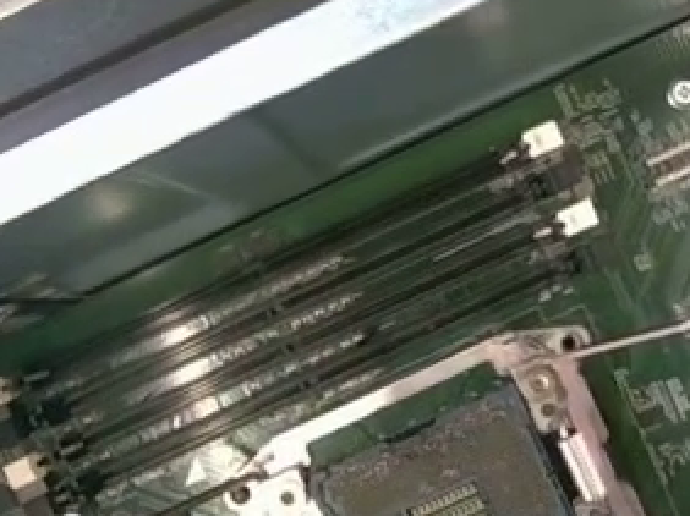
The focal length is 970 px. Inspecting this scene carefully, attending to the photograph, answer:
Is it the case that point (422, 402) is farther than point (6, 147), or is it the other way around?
point (422, 402)

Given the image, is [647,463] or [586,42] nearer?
[586,42]

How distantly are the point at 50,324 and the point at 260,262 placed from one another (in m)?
0.057

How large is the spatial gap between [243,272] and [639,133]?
0.108 metres

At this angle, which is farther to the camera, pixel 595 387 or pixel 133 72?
pixel 595 387

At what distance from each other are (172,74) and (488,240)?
6.02 inches

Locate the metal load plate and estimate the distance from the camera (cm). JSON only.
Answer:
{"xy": [688, 460], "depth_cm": 24.3}

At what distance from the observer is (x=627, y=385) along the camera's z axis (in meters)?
0.245

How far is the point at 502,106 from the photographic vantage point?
24.6 centimetres

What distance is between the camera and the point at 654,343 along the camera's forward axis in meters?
0.244

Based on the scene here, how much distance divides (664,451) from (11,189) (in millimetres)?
191

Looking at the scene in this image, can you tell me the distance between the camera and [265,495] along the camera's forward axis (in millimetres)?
252

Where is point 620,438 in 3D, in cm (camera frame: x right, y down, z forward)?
(7.2, 4.7, 24.5)

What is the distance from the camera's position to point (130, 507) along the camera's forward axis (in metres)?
0.257

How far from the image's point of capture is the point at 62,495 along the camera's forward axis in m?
0.247

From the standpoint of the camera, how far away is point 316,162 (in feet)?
0.731

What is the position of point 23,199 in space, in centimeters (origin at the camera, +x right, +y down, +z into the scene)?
(-3.3, -0.6, 10.6)

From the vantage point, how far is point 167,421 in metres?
0.255
